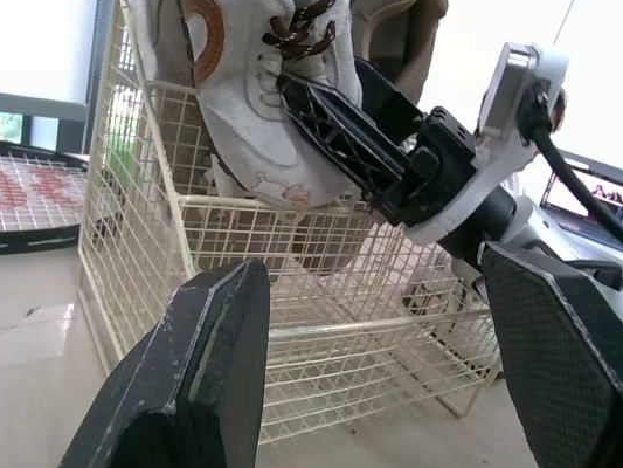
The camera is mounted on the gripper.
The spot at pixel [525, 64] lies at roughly 0.190 m from the camera.
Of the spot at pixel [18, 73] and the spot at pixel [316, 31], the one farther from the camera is the spot at pixel [18, 73].
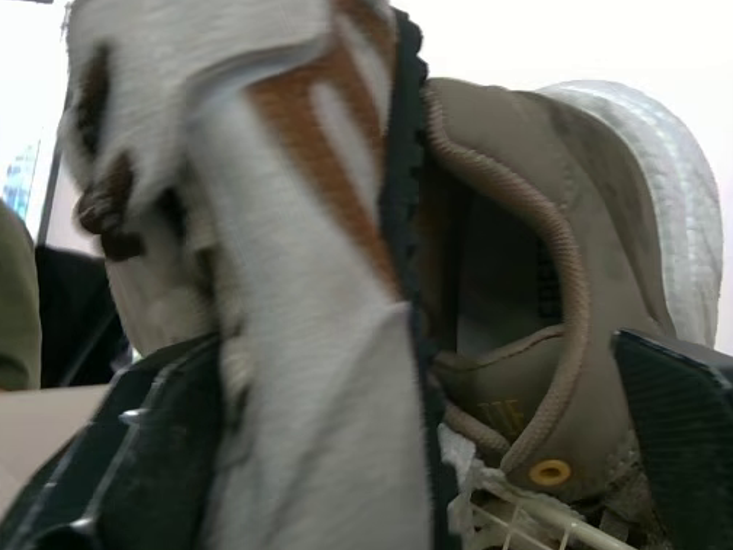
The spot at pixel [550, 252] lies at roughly 0.121 m from the camera.
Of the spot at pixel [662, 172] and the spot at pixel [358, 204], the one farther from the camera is the spot at pixel [662, 172].
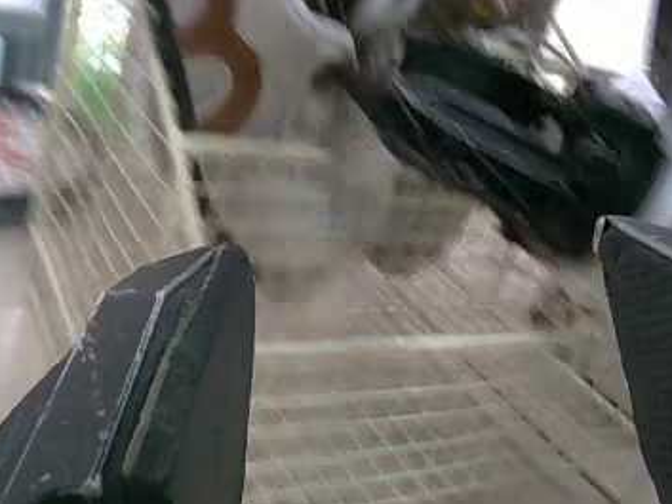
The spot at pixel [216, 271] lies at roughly 0.081 m from the camera.
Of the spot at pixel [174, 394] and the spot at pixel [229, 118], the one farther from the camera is the spot at pixel [229, 118].
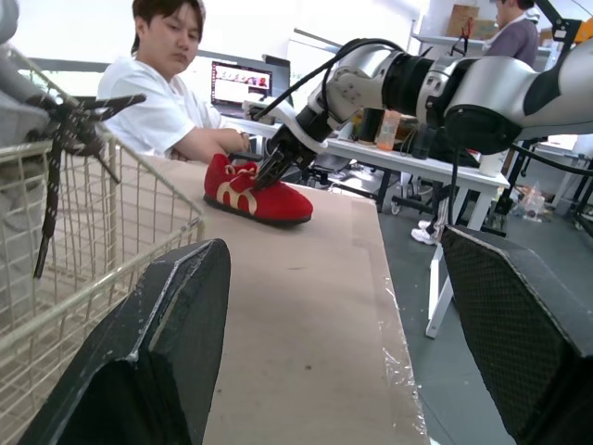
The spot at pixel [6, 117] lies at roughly 0.148 m from the camera.
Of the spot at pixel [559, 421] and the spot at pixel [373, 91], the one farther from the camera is the spot at pixel [373, 91].
